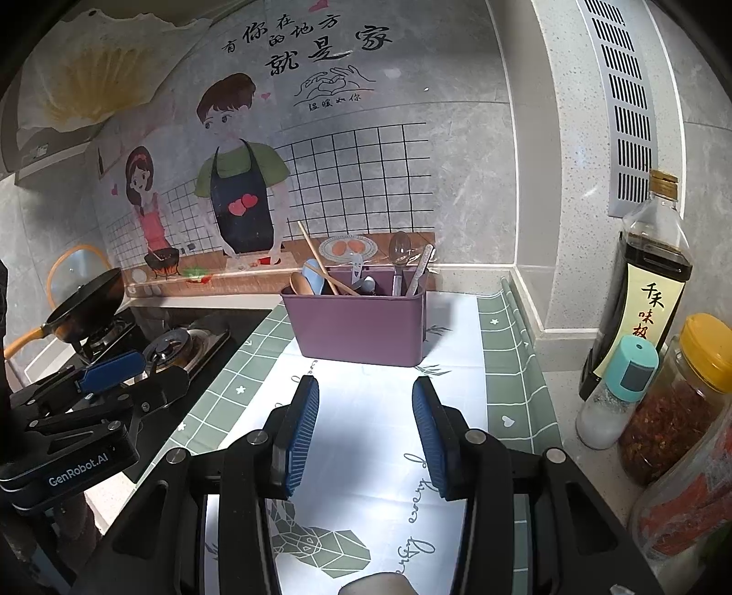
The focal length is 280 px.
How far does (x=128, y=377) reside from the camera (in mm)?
151

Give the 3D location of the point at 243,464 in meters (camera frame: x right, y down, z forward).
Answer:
(-0.034, 0.042, 0.064)

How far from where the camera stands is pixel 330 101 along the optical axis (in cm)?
38.1

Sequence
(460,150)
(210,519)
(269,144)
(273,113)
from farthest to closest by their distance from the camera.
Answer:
(269,144) → (273,113) → (460,150) → (210,519)

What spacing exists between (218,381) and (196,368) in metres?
0.065

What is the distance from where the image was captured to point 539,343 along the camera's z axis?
294mm

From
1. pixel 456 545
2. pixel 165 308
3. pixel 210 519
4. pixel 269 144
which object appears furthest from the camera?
pixel 165 308

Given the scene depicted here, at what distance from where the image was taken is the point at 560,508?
0.140 ft

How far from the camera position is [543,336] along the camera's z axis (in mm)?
293

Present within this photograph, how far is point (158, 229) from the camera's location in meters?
0.637

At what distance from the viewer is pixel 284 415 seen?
0.306 ft

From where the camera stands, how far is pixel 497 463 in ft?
0.203

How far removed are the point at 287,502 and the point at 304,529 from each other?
0.112 ft

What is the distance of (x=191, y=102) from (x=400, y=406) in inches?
29.10

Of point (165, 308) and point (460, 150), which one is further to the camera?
point (165, 308)

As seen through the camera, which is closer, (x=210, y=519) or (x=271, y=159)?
(x=210, y=519)

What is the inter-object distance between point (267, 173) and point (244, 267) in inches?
9.38

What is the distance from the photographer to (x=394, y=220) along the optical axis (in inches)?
18.83

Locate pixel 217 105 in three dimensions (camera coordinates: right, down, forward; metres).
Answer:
(-0.313, -0.436, 0.413)

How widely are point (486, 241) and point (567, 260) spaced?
21.5 centimetres

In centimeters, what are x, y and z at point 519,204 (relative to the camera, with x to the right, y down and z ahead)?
(25.7, -17.8, 39.4)

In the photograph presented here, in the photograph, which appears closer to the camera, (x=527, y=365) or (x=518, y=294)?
(x=527, y=365)

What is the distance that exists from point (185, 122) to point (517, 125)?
687 mm
